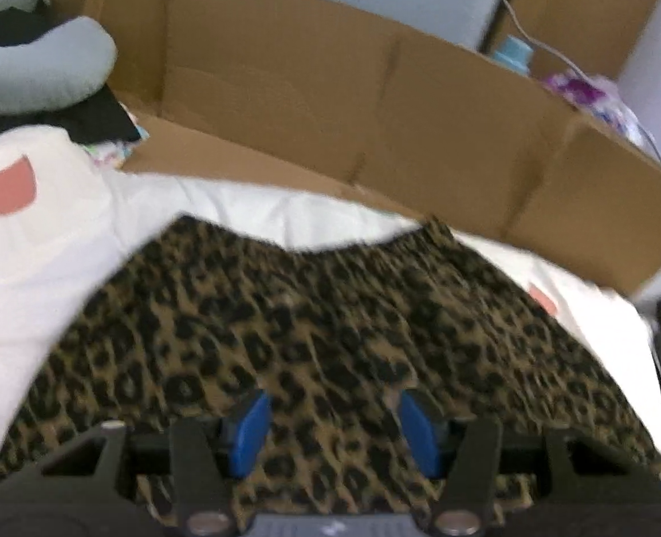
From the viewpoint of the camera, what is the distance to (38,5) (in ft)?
1.231

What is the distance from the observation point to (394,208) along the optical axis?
50.6cm

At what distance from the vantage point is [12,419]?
0.666ft

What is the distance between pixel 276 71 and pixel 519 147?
0.291m

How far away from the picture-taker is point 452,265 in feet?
1.391

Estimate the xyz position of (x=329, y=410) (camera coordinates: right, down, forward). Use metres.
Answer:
(-0.001, 0.092, 0.266)

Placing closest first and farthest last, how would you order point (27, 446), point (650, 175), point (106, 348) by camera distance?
point (27, 446)
point (106, 348)
point (650, 175)

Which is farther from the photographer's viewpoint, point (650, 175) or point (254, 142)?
point (254, 142)

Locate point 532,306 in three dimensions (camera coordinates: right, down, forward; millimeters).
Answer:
(209, 37, 403)

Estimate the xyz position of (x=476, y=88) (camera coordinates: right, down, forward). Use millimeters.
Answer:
(155, -195, 407)

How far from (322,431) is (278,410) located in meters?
0.037

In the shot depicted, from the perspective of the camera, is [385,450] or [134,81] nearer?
[385,450]

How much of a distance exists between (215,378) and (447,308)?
19.7cm

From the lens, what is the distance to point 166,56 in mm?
471

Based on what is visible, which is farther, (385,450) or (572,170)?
(572,170)

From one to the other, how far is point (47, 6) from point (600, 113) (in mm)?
717

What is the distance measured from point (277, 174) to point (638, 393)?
49.5cm

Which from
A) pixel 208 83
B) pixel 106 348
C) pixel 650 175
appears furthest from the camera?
pixel 208 83

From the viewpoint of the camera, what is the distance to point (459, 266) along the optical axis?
0.423 metres

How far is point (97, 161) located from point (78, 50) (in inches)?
5.33

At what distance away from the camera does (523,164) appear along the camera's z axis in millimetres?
441

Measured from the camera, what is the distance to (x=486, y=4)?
0.407m

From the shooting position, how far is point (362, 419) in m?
0.275
